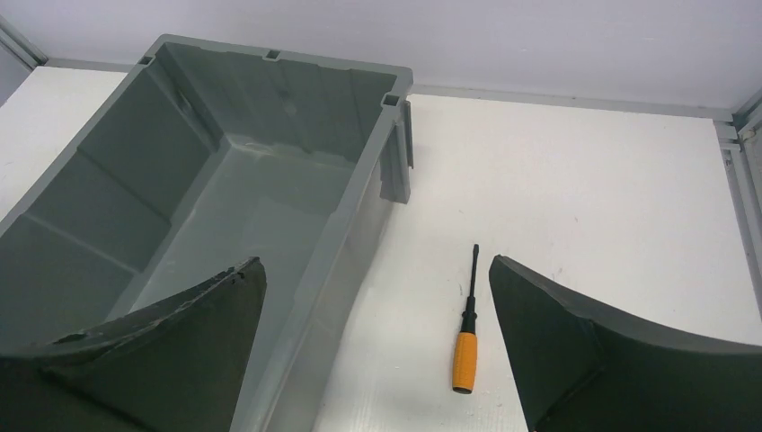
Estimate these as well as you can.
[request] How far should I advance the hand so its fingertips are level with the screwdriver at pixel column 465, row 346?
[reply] 6.4 centimeters.
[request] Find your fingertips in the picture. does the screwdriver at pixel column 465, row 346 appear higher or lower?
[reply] Lower.
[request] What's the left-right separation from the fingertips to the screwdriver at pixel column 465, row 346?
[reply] Right by 8.3 centimeters.
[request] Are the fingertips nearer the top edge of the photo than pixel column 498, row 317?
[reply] Yes.
